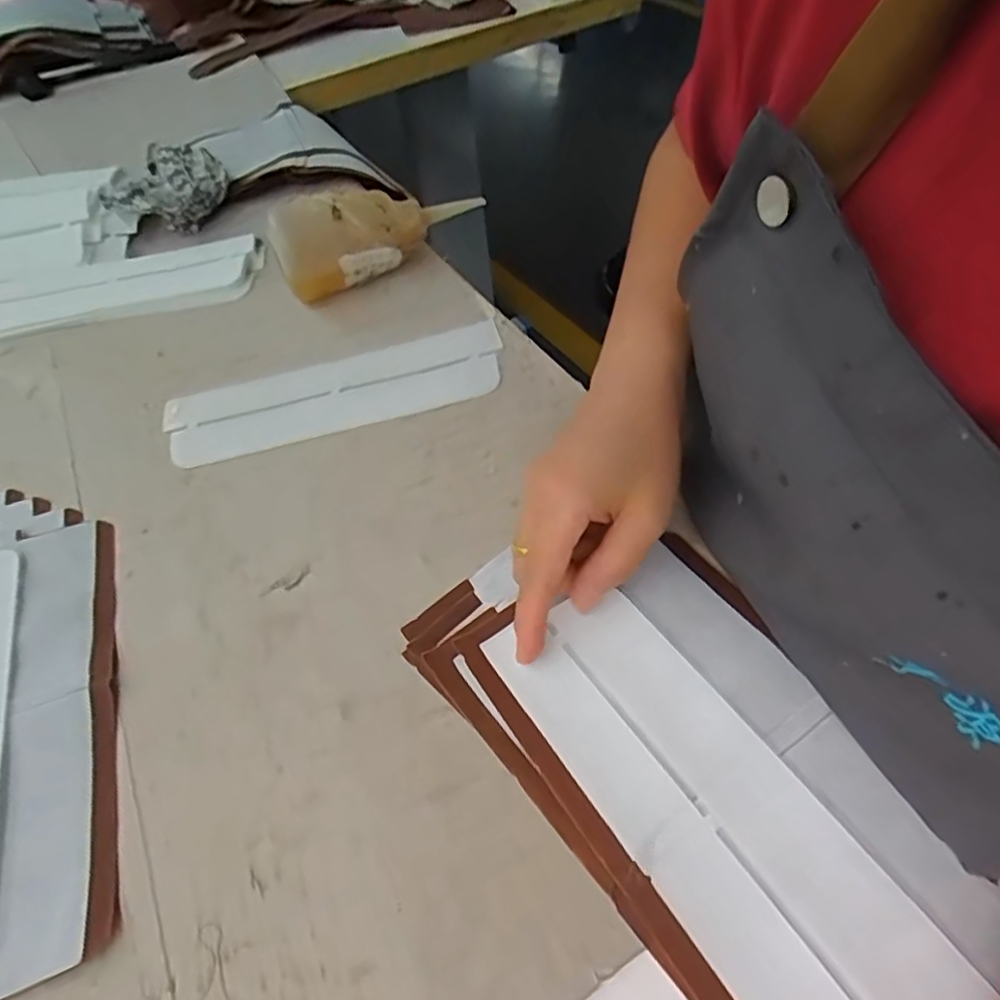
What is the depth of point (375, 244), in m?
0.457
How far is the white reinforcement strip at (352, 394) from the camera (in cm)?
42.1
